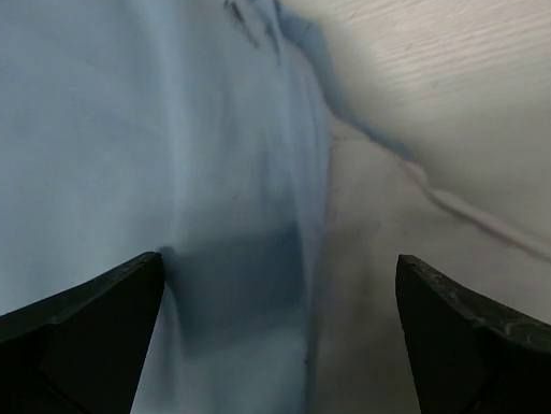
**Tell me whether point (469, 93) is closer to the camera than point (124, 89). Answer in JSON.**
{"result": false}

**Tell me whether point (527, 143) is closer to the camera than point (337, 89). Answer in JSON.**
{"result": true}

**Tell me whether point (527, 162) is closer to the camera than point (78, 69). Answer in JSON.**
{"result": false}

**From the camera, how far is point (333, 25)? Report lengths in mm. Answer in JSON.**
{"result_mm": 263}

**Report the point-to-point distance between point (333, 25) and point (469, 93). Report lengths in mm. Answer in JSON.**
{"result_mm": 93}

